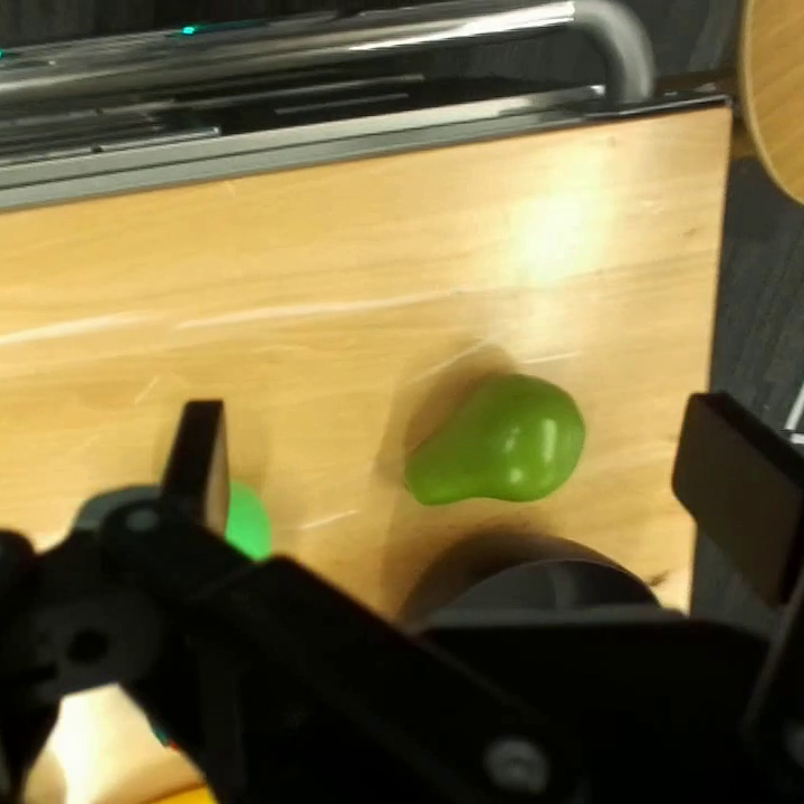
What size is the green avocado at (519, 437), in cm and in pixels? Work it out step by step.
Actual size ≈ 8.0 cm
Edge pixels: (425, 442), (584, 434)
Size in the image = sqrt((584 - 425)^2 + (442 - 434)^2) = 159 px
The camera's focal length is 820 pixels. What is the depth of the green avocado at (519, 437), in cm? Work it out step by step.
Distance = focal length * actual size / size in the image = 820 * 8.0 / 159 = 41.3 cm
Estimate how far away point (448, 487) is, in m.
0.421
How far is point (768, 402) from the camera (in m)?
1.604
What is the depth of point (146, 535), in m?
0.106
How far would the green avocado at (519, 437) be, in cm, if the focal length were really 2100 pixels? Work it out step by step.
Distance = focal length * actual size / size in the image = 2100 * 8.0 / 159 = 105.7 cm
